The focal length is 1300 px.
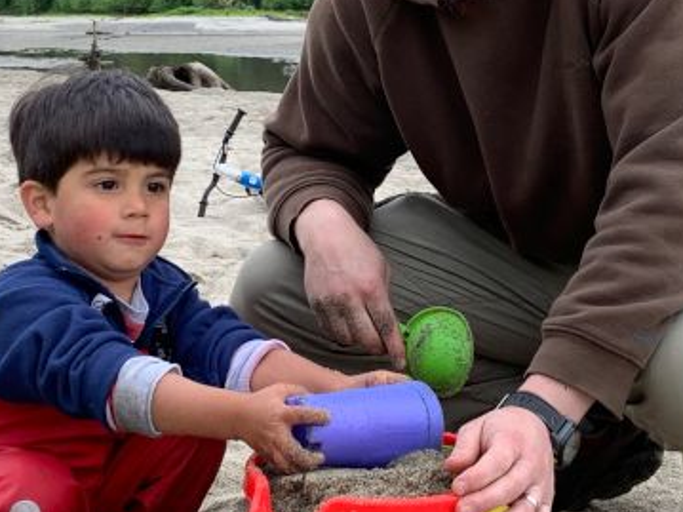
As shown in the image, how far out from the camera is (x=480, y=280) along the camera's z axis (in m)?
3.32

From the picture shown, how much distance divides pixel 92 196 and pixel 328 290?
2.18ft

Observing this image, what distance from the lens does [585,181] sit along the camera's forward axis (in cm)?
288

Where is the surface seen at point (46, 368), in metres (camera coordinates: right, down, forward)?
(-0.53, 0.20, 2.38)

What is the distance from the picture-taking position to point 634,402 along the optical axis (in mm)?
2665

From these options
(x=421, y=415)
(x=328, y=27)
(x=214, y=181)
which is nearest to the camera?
(x=421, y=415)

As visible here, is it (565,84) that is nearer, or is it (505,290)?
(565,84)

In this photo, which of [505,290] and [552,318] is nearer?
[552,318]

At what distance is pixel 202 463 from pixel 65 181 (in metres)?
0.65

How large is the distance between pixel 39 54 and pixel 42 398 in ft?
100

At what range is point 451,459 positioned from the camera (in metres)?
2.13

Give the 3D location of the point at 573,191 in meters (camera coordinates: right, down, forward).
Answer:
(0.52, -0.15, 2.93)

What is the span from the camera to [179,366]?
2630mm

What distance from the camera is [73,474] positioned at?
2.55 m

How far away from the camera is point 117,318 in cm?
270

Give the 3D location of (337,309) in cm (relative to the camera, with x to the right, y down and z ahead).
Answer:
(-1, 12, 300)

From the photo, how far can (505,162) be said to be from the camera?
3.00 metres

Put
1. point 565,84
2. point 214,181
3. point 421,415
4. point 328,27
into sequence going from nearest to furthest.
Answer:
point 421,415 < point 565,84 < point 328,27 < point 214,181

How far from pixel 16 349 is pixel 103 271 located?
30 cm

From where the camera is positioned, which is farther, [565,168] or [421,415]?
[565,168]

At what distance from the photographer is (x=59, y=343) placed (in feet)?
7.83

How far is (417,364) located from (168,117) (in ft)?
2.74

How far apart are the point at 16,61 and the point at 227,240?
22512 millimetres
